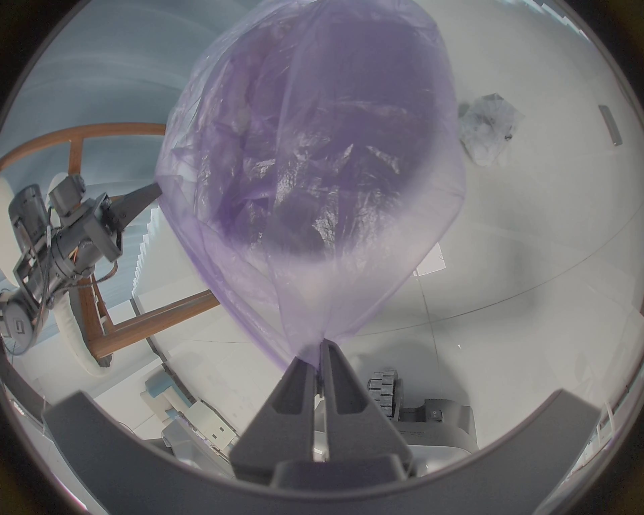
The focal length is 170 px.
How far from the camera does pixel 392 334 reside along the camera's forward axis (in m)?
0.373

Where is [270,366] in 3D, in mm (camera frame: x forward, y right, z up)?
(613, -206, -436)

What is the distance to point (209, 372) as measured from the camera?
95.0 centimetres

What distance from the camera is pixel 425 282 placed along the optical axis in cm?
31.3

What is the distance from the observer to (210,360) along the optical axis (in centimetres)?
88.5

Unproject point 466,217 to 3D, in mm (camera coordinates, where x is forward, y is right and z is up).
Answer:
(253, 261, 72)

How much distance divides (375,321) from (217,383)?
1.236 meters

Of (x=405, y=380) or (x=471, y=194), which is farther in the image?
(x=405, y=380)

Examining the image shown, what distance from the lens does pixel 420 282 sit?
317mm

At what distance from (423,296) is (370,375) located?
0.916ft

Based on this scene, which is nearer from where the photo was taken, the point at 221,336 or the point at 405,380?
the point at 405,380

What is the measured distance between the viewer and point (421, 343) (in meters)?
0.348

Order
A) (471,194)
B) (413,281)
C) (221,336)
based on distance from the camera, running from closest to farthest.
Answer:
(471,194) → (413,281) → (221,336)

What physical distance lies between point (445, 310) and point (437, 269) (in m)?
0.093

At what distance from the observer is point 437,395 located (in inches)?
13.63

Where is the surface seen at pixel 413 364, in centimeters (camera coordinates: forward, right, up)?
(36.5, 23.2, -27.0)

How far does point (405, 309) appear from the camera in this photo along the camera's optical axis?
34.3 cm

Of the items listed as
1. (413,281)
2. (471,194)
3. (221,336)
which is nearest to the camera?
(471,194)

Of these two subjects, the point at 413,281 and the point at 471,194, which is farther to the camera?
the point at 413,281

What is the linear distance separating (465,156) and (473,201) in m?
0.083

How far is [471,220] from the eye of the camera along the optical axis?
25.0cm

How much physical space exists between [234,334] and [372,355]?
0.585 metres

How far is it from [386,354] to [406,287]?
194 millimetres
